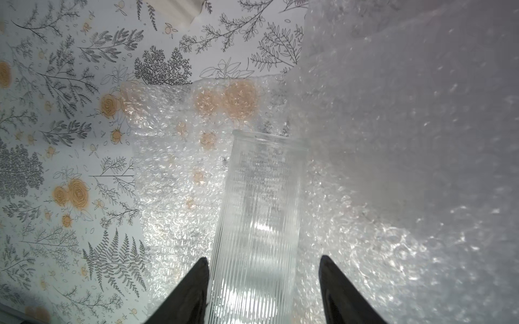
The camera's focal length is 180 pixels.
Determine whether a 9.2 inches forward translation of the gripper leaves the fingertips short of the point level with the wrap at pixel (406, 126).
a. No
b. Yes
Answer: a. No
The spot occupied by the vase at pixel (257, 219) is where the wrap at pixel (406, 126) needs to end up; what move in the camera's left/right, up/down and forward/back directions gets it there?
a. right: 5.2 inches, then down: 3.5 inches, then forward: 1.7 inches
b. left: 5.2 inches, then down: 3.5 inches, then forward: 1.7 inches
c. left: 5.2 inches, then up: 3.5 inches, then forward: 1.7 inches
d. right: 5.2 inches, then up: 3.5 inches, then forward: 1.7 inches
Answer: b. left: 5.2 inches, then down: 3.5 inches, then forward: 1.7 inches
